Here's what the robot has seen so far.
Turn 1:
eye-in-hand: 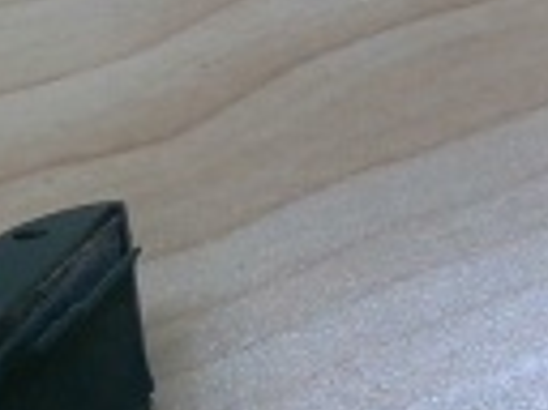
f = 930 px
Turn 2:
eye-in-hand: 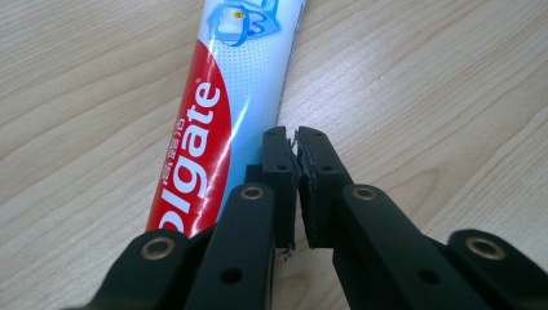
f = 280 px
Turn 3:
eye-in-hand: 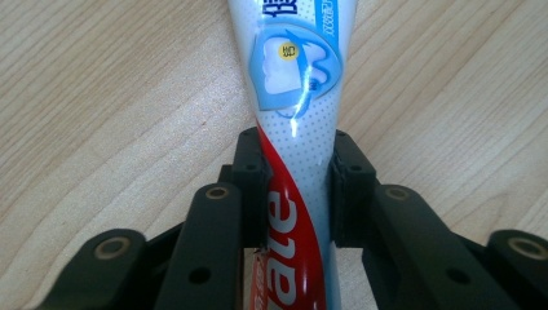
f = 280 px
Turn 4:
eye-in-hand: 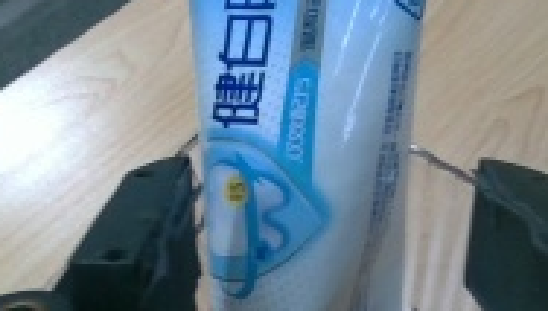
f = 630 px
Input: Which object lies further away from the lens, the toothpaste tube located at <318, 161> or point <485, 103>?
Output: Point <485, 103>.
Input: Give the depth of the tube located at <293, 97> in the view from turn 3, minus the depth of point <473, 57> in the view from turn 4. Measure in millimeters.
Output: -218mm.
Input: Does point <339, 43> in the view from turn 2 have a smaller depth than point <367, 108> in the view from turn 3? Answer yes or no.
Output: No.
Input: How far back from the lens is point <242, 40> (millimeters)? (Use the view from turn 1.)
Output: 129mm.
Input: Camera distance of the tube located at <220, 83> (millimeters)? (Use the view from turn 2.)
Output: 110mm.
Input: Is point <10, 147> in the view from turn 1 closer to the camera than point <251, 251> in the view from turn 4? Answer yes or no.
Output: No.
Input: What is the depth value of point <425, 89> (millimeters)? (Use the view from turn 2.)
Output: 149mm.
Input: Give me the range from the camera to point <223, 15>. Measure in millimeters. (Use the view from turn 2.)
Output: 120mm.
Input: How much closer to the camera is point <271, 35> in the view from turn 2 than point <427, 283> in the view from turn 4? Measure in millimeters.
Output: 41mm.
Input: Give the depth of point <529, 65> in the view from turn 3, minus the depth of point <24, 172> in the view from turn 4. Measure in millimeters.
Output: -169mm.
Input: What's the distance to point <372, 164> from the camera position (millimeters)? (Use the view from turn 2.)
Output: 134mm.
